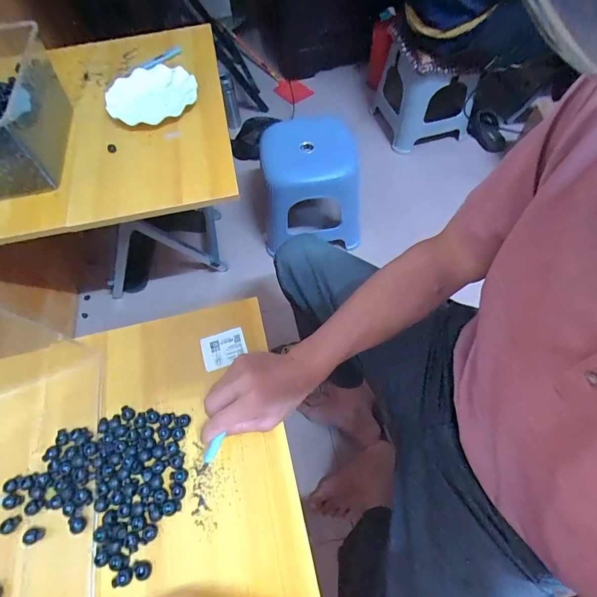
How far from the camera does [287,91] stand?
158.6cm

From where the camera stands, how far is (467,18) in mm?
946

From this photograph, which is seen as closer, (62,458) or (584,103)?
(584,103)

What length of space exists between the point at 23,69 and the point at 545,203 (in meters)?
0.877

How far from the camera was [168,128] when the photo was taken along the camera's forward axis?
0.682 meters

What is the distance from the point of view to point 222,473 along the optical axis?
397 mm

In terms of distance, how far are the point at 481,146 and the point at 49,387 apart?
1589 mm

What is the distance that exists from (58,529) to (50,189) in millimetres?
543

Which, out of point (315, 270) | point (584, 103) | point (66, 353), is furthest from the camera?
point (315, 270)

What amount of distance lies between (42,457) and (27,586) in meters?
0.123

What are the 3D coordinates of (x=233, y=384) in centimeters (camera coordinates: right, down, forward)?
(-7.1, 9.5, 37.7)

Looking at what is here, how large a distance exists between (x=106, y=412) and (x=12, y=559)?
0.539 feet

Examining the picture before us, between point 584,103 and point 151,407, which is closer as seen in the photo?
point 584,103

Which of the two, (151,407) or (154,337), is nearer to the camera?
(151,407)

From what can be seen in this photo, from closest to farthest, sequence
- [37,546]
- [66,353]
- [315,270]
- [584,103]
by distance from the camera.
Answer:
[584,103] < [37,546] < [66,353] < [315,270]

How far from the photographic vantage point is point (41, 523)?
0.380 m

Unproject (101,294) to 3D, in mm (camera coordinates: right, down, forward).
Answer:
(-608, -12, 1056)

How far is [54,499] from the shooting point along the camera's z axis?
381 millimetres

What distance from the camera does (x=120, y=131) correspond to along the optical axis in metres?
0.659

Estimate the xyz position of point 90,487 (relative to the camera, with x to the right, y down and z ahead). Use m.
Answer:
(-0.234, 0.213, 0.385)

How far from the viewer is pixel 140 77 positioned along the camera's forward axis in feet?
2.441

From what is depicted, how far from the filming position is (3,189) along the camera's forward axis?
60.6cm

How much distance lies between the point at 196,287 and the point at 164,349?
2.375 feet
